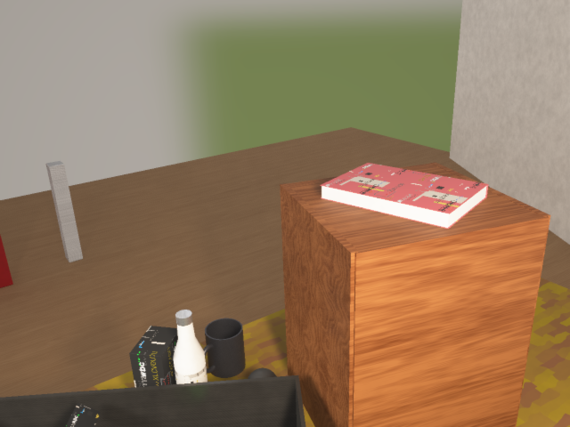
the mug at (224, 350) minus the book at (406, 194) depth = 28.0 centimetres
range to pixel (75, 398) = 96.7 centimetres
pixel (75, 398) ↔ the book at (406, 194) distance = 69.1 centimetres
camera range to pixel (380, 302) = 77.3 centimetres
depth at pixel (398, 310) = 79.0 centimetres
pixel (211, 365) vs pixel (522, 288) farther = pixel (211, 365)
